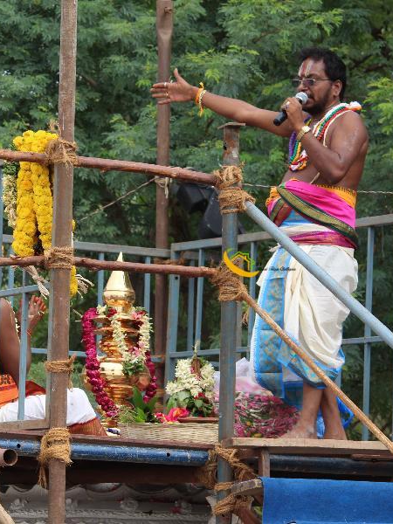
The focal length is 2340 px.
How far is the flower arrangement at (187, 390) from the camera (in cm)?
1278.6
